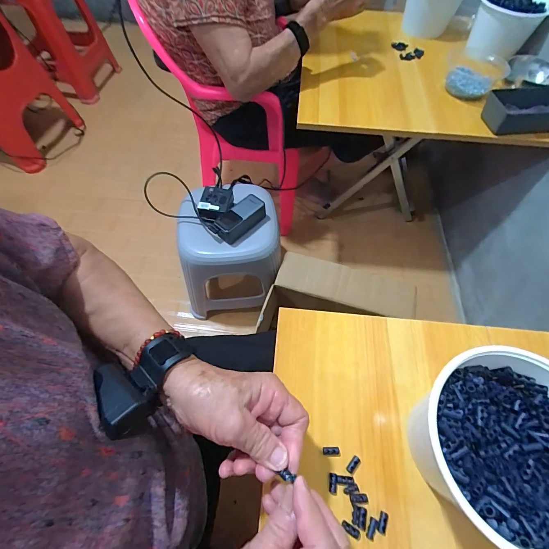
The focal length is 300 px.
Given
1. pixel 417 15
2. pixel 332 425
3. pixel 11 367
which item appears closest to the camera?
pixel 11 367

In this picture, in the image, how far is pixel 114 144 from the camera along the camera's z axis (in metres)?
1.430

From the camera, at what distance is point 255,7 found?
67.1cm

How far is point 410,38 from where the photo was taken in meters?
0.854

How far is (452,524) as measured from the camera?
12.51 inches

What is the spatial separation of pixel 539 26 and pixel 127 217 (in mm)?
1364

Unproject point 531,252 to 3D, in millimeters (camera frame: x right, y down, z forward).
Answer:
(630, -54, 733)

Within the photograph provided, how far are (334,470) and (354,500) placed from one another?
0.112ft

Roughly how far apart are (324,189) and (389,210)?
27.1cm

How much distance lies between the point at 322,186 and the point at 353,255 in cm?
29.7

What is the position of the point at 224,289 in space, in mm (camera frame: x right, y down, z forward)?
(-171, 52, 1032)

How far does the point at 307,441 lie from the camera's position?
356 millimetres

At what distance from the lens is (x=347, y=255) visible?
1.105 metres

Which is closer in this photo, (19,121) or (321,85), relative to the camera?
(321,85)

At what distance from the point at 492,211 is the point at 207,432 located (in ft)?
3.549

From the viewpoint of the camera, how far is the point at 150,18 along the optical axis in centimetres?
65.6

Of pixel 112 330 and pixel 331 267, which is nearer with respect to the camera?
pixel 112 330

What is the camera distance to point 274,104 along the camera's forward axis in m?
0.743

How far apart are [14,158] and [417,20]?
5.123 feet

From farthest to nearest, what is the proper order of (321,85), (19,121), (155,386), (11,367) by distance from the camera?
(19,121)
(321,85)
(155,386)
(11,367)

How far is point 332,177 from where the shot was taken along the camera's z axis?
112.0 centimetres

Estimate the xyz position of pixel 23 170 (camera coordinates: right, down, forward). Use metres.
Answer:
(-1.067, -0.441, 1.272)

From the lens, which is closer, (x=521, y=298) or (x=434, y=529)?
(x=434, y=529)
